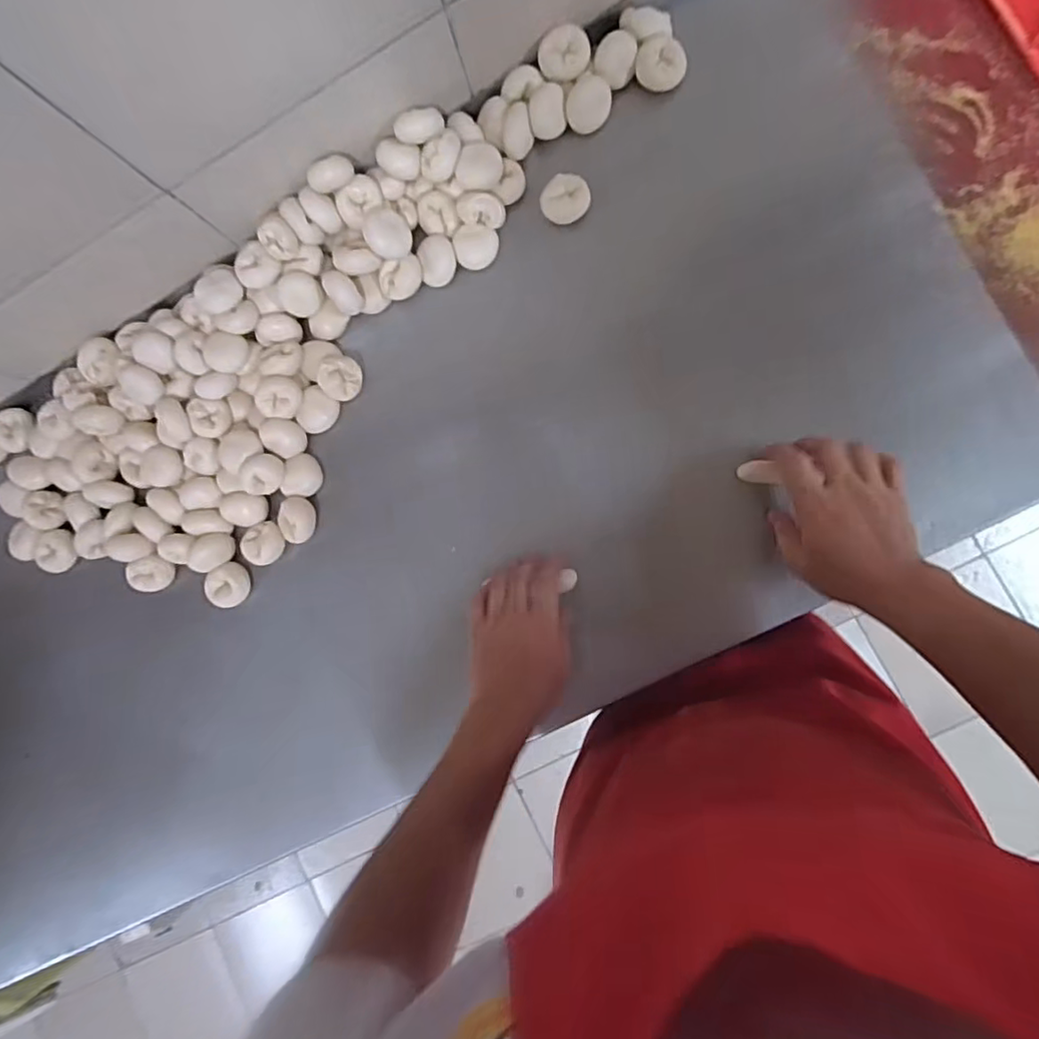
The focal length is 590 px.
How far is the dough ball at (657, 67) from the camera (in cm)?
58.6
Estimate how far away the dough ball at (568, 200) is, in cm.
60.0
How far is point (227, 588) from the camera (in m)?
0.64
